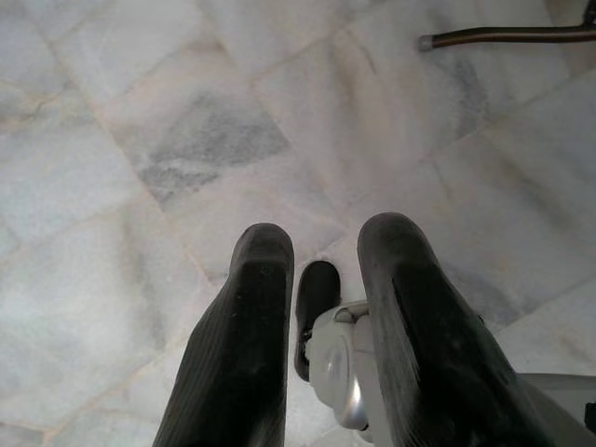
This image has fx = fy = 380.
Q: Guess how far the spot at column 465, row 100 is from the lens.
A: ~26.8 in.
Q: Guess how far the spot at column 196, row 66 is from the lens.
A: ~26.4 in.
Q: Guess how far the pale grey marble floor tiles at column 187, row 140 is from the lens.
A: ~26.0 in.
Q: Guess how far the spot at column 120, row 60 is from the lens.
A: ~26.3 in.
